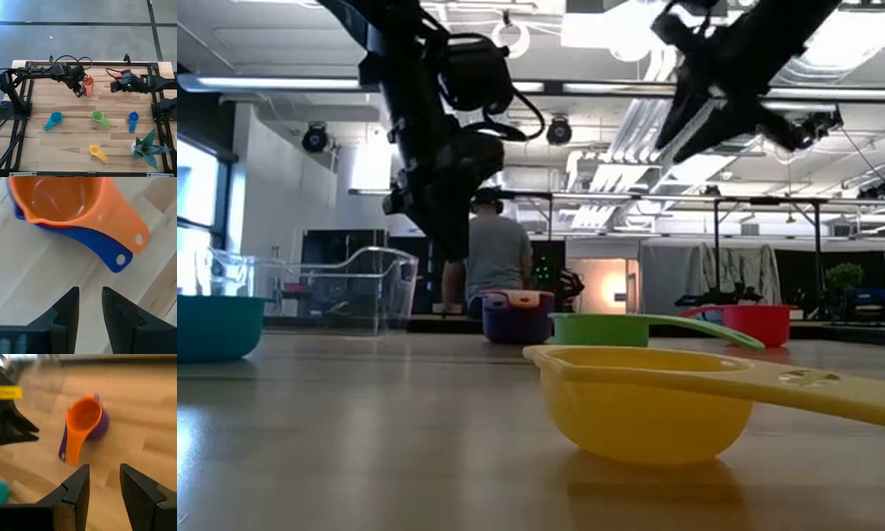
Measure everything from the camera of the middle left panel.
Vertical offset of the orange cup at 67,199 w.r.t. gripper axis, tool frame. Give it in meters.
Shift 0.066 m up to line up.
How far ahead along the tool axis is the orange cup at 67,199 from the TCP? Give it in meters.
Close to 0.105 m.
Horizontally speaking, is the orange cup at 67,199 right of the tool tip?
no
